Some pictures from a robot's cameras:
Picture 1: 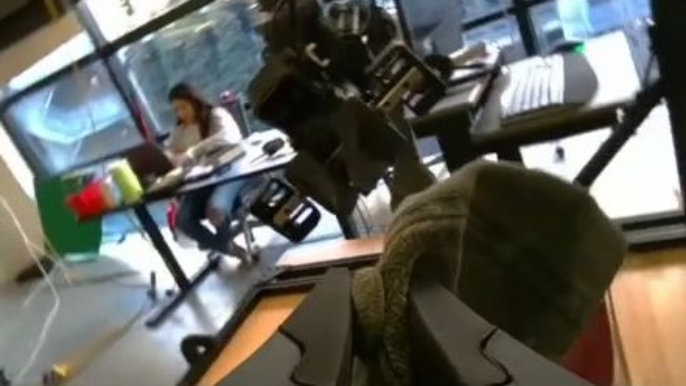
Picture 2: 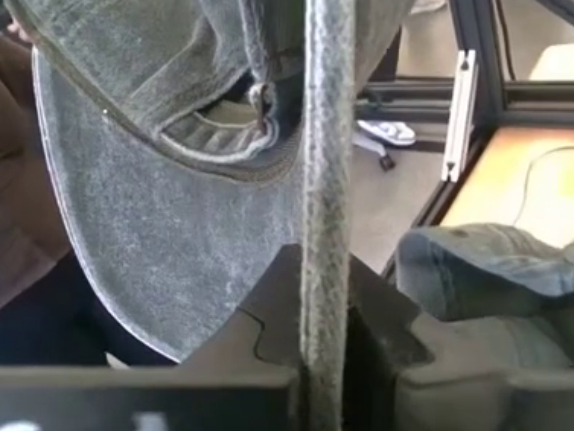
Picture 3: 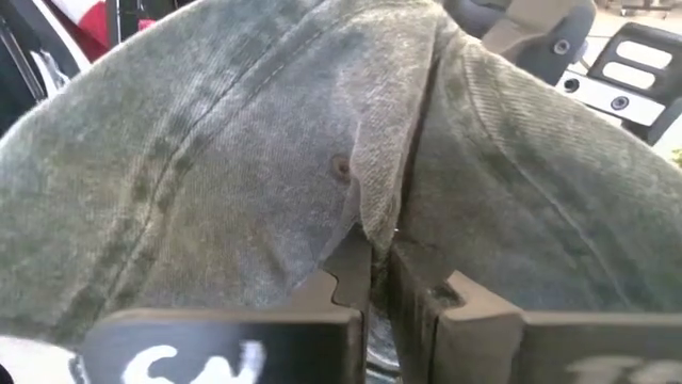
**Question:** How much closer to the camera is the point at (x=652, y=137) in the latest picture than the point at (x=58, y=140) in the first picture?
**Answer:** 465 cm.

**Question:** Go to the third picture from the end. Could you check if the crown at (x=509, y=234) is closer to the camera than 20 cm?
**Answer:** Yep.

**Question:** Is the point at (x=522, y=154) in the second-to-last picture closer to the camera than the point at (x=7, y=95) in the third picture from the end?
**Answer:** Yep.

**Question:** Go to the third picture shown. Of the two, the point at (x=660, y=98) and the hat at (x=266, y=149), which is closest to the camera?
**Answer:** The hat at (x=266, y=149).

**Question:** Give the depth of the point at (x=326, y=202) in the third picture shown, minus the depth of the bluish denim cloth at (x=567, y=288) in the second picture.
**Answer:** -15 cm.

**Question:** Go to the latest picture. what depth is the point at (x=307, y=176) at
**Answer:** About 12 cm.

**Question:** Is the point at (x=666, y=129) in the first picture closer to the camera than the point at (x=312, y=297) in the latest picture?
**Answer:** Nope.

